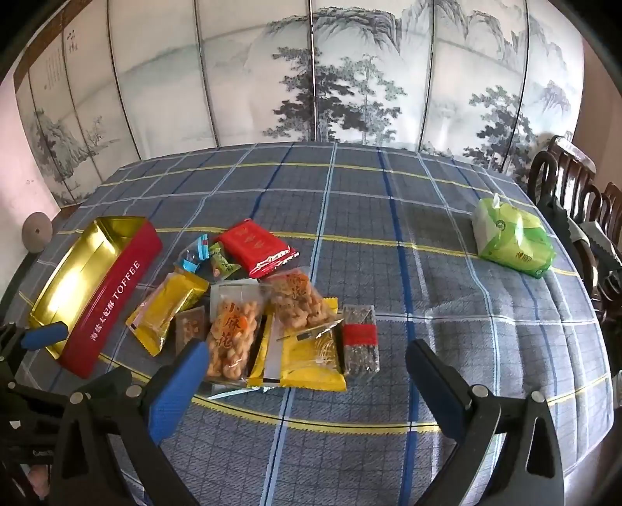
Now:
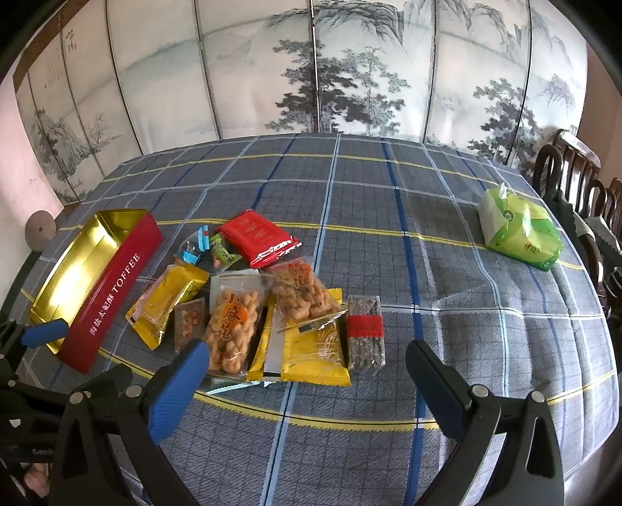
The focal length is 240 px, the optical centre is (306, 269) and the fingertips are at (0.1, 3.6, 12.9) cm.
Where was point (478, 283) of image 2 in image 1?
[470, 292]
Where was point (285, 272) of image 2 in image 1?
[283, 282]
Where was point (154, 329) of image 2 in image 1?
[155, 336]
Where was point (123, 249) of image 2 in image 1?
[123, 256]
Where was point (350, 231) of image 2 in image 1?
[345, 241]
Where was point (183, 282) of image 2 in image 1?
[184, 290]
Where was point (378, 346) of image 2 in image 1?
[372, 353]
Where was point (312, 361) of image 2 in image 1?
[309, 368]
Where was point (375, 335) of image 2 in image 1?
[369, 343]
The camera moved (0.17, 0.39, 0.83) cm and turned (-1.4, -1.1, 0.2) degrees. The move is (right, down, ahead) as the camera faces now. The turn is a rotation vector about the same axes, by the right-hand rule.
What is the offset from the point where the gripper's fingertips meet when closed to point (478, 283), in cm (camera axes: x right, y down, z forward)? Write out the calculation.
Match in image 1: (470, 292)
Lens distortion: too large to triangulate
Depth by eye ≈ 21.5 cm
Right of the camera ≈ 19.1 cm
Down from the camera ≈ 1.6 cm
Offset = (right, down, depth) - fingertips = (19.1, 1.6, 21.5) - (0.1, 3.6, 12.9) = (19.0, -2.0, 8.6) cm
Between the fingers? no
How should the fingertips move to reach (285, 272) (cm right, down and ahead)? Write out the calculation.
Match in image 1: (283, 282)
Lens distortion: small
With the camera's turn undone = (283, 282) rotated by (1.4, 1.1, -0.2) degrees = (288, 276)
Shift in y = 276 - 272 = 4 px, too small to triangulate
Depth by eye ≈ 21.4 cm
Right of the camera = (x - centre x) × depth / focal length = (285 - 306) × 21.4 / 240 = -1.9 cm
Down from the camera = (y - centre y) × depth / focal length = (272 - 269) × 21.4 / 240 = 0.3 cm
Offset = (right, down, depth) - fingertips = (-1.9, 0.3, 21.4) - (0.1, 3.6, 12.9) = (-2.0, -3.3, 8.5) cm
Between the fingers? no
